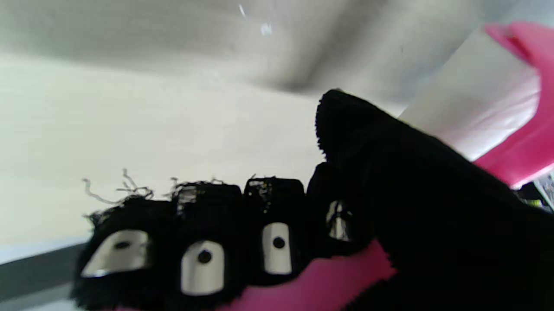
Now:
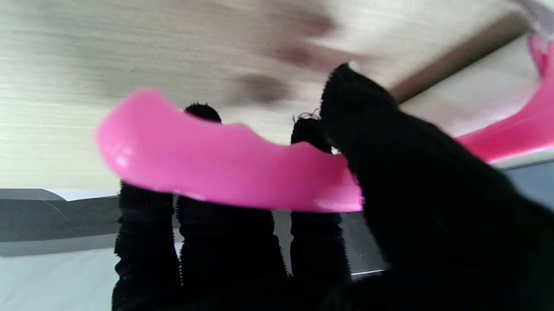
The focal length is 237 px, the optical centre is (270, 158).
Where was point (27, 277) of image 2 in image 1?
out of view
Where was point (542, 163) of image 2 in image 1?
hidden
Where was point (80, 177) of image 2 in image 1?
[20, 229]
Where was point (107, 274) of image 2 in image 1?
out of view
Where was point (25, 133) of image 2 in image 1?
out of view
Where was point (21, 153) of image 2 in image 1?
out of view
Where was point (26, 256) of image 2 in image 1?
out of view
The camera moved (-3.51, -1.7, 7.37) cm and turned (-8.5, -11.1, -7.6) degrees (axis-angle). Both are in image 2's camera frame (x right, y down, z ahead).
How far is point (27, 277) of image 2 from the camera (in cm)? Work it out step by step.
Match in image 1: out of view, so can't triangulate
Depth by eye ≈ 32.5 cm
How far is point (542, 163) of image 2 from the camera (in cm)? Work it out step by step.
Match in image 1: hidden, so can't triangulate
Depth by eye ≈ 30.4 cm
